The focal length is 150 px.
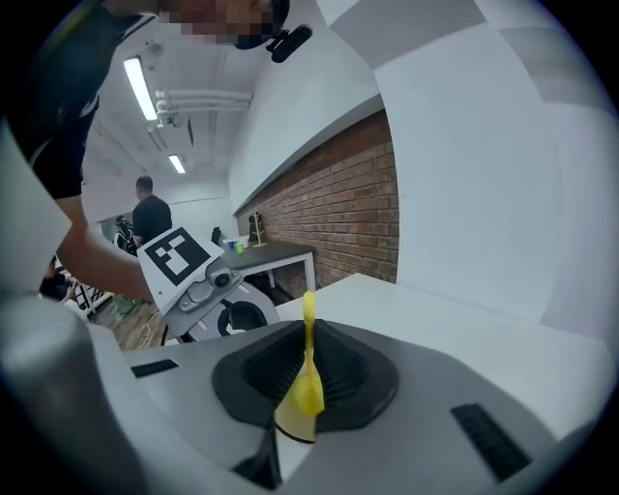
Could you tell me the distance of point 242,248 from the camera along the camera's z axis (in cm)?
118.6

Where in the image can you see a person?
[150, 219]

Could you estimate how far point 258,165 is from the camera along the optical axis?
141.2 centimetres

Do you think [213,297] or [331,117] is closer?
[213,297]

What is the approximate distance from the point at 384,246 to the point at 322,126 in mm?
638

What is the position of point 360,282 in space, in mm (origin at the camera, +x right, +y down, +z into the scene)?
(160, 112, 454)

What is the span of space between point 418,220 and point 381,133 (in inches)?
17.63

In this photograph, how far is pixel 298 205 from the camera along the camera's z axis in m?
1.16

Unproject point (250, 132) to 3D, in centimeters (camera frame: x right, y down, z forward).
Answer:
(-80.4, -152.6, 154.2)

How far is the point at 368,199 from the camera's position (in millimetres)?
634

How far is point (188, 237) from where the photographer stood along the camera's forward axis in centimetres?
14.4

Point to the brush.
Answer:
[308,380]

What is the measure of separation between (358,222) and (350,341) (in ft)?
2.29

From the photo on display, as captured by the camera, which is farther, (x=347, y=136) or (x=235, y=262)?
(x=235, y=262)

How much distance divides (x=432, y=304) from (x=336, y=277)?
67.7cm

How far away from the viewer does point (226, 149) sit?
3.07 metres

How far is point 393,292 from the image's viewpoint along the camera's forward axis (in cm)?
36.9

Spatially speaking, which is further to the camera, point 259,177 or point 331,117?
point 259,177

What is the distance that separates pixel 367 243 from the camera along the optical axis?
0.69 meters
